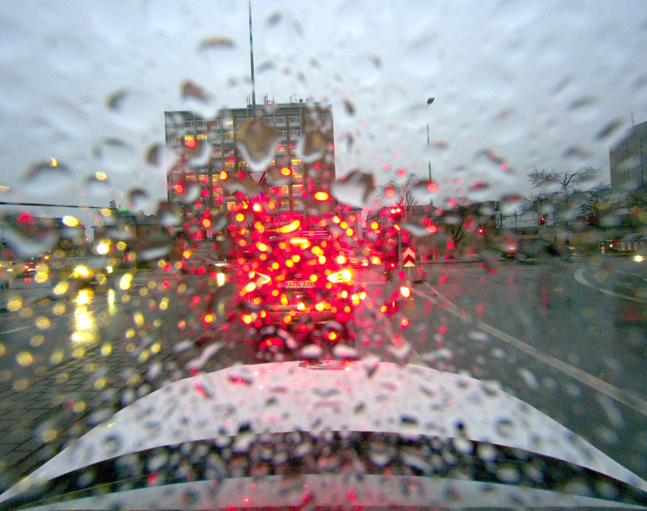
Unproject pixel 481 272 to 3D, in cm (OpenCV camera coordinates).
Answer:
(720, 77, 1419)

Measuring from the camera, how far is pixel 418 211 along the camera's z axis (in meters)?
15.3

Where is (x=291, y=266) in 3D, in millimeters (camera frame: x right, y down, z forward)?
(-505, 175, 4878)

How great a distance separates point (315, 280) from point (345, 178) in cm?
1155

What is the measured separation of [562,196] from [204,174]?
4815 centimetres

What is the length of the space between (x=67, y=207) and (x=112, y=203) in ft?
12.8

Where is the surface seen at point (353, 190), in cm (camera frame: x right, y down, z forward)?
(153, -328, 1568)

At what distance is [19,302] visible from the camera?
10.7m

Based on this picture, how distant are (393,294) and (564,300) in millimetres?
5686

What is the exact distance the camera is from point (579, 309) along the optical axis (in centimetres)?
684

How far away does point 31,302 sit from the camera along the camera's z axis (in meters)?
11.1

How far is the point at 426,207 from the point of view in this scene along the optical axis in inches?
482

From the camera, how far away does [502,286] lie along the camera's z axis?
10.9 meters

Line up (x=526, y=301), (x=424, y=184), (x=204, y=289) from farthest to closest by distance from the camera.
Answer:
1. (x=424, y=184)
2. (x=204, y=289)
3. (x=526, y=301)

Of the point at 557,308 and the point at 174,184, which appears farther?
the point at 174,184

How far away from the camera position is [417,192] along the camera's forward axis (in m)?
12.2

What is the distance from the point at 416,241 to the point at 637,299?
639 cm

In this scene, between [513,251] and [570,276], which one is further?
[513,251]

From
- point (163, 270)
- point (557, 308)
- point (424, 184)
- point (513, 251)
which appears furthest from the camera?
point (163, 270)

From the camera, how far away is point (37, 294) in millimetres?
13689

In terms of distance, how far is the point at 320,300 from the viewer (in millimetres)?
4820

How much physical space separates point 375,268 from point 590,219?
36.9 metres

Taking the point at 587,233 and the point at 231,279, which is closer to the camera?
the point at 231,279
